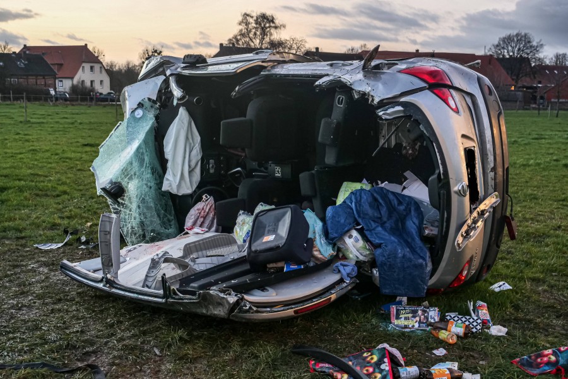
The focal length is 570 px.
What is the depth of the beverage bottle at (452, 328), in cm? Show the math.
Opposite edges: (429, 323), (470, 332)
True size ≈ 26.4 cm
Size in pixels = √((470 − 429)² + (332 − 323)²) = 42 px
Depth = focal length × true size ÷ size in pixels = 570 × 26.4 ÷ 42 = 358.3 cm
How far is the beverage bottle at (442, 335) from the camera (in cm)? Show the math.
Opposite edges: (430, 329), (456, 341)
True size ≈ 17.5 cm
Size in pixels = √((456 − 430)² + (341 − 329)²) = 29 px
Depth = focal length × true size ÷ size in pixels = 570 × 17.5 ÷ 29 = 344.0 cm
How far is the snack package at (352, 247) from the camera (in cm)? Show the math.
Opposite edges: (347, 231), (370, 260)
True size ≈ 25.3 cm
Size in pixels = √((370 − 347)² + (260 − 231)²) = 37 px
Depth = focal length × true size ÷ size in pixels = 570 × 25.3 ÷ 37 = 389.8 cm
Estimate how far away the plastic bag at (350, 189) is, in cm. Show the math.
Opposite edges: (336, 203), (372, 185)
True size ≈ 32.1 cm
Size in pixels = √((372 − 336)² + (203 − 185)²) = 40 px
Depth = focal length × true size ÷ size in pixels = 570 × 32.1 ÷ 40 = 457.4 cm
